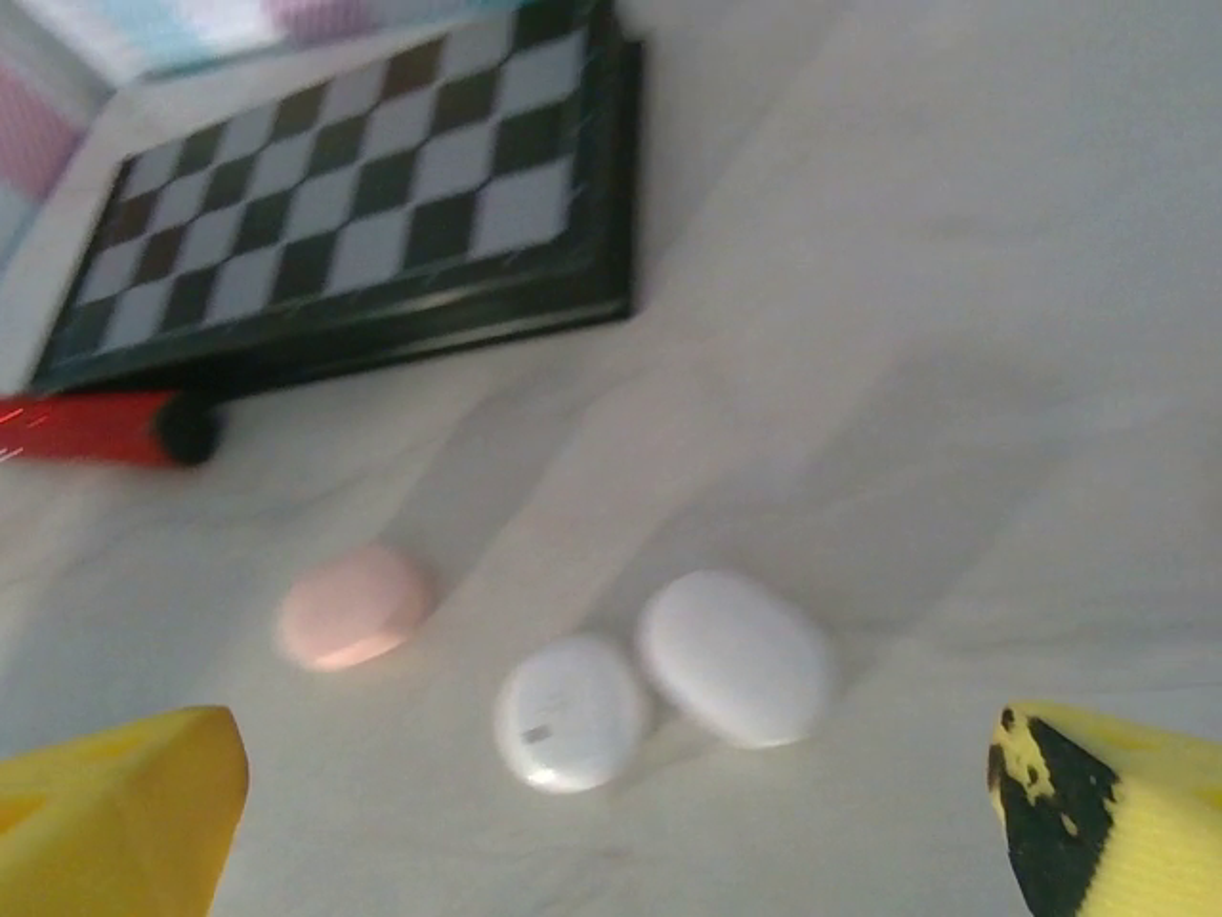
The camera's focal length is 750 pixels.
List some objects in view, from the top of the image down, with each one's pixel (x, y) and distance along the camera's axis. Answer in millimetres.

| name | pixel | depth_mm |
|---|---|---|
| checkered chess board | [461, 146] | 351 |
| red cylindrical tube | [151, 428] | 365 |
| pink oval soap | [350, 610] | 286 |
| white round object | [739, 660] | 221 |
| white round object | [571, 715] | 252 |

